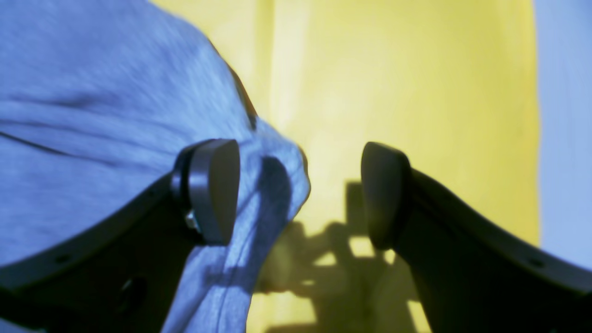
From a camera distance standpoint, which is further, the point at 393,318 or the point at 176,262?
the point at 393,318

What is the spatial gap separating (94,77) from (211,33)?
8.8 cm

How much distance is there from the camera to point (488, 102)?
0.201 metres

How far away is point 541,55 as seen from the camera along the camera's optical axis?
0.207 m

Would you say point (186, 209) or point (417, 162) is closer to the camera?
point (186, 209)

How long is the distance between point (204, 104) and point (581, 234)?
11.68 inches

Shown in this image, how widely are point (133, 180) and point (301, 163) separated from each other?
118 mm

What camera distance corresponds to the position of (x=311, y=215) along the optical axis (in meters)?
0.185

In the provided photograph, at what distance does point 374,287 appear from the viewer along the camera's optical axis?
0.179 metres

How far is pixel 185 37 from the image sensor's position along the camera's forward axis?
18.0 cm

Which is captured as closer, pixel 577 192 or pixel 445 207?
pixel 445 207

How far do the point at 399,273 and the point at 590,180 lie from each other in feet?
0.562

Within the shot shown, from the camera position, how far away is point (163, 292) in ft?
0.238

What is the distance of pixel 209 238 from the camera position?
3.44 inches

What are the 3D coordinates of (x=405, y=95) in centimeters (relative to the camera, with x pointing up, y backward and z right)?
(5.6, -19.9, 8.5)

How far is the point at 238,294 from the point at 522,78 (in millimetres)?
274

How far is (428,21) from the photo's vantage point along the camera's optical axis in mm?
207

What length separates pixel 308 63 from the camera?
197 mm

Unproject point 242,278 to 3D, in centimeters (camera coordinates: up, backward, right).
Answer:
(-7.4, -16.8, -3.6)

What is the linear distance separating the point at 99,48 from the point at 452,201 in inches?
9.38

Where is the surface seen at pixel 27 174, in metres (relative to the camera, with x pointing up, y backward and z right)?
(-0.005, -0.173, -0.188)
